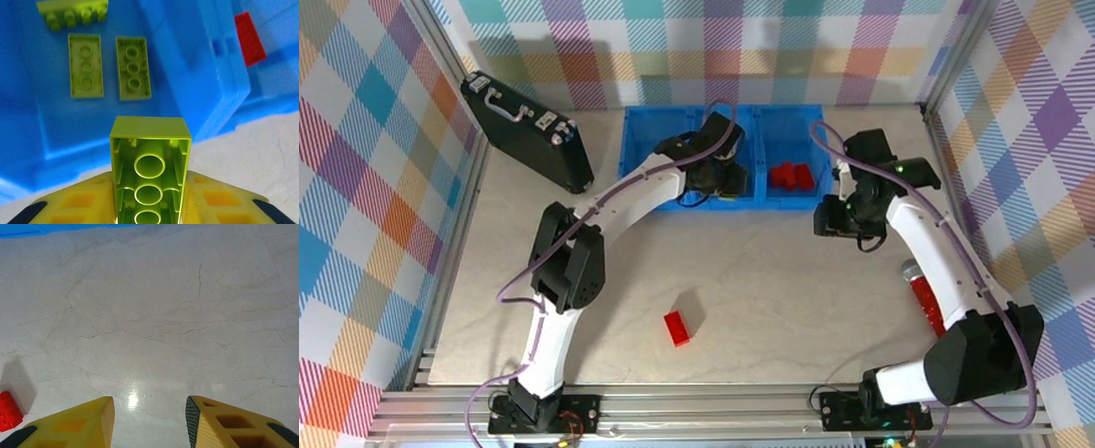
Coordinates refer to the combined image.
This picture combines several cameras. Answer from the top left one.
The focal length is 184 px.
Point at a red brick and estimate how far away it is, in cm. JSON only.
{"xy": [250, 39], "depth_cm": 22.7}
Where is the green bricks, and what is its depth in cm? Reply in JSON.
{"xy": [85, 65], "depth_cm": 18.8}
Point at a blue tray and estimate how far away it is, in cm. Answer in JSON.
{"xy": [196, 84], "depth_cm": 13.5}
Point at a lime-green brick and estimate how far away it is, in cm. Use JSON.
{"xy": [149, 173], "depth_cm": 7.8}
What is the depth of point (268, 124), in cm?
25.5
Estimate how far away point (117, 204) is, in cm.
7.7
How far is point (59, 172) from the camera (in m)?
0.137
